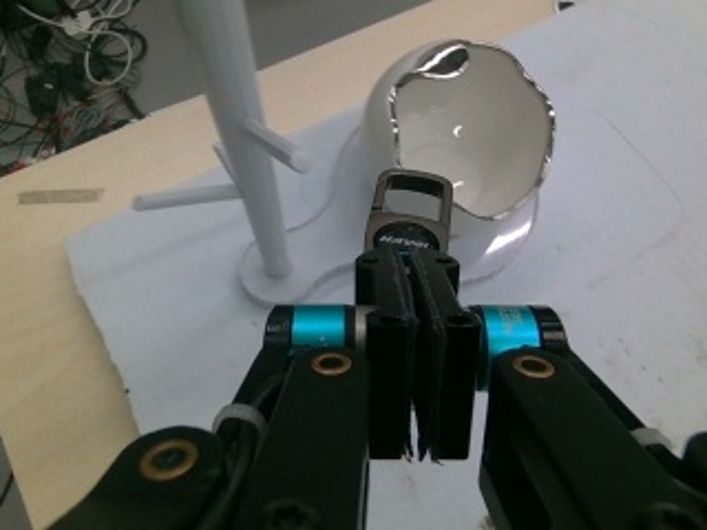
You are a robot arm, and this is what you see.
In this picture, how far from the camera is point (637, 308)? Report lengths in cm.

Point (637, 308) sits about 37.7 cm away.

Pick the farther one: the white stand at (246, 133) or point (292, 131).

Probably point (292, 131).

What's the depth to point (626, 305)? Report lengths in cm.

It's about 37.7 cm away.

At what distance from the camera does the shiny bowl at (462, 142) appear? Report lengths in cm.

It's roughly 38.3 cm from the lens.

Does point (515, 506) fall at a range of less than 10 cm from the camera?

Yes.

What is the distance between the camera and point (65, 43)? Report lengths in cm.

121.6 cm.

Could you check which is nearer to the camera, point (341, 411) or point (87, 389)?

The nearer one is point (341, 411).

